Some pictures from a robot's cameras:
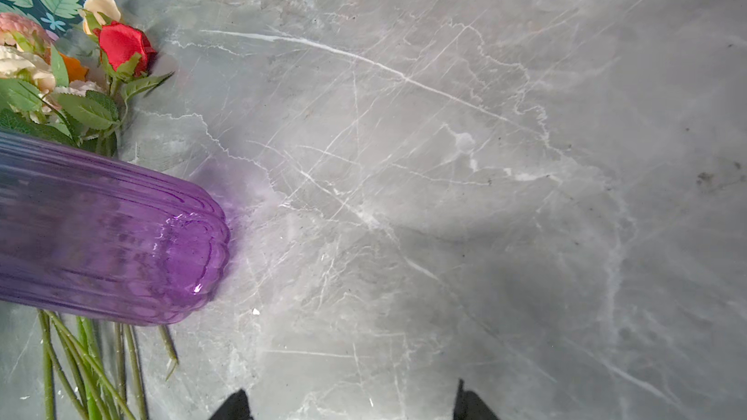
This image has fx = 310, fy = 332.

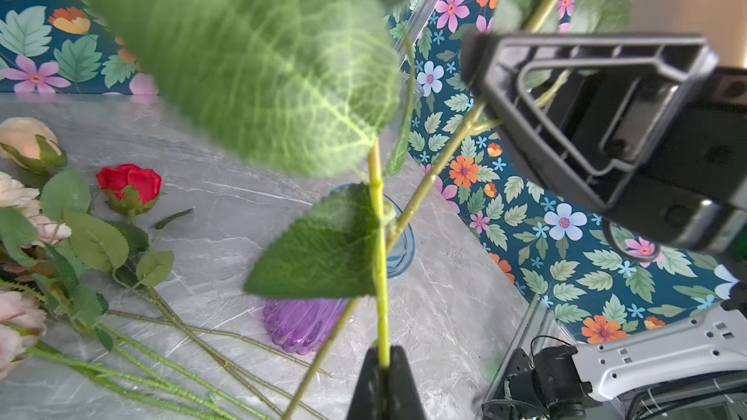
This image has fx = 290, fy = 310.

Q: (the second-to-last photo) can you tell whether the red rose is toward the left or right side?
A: Left
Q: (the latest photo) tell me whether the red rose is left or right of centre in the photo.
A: Left
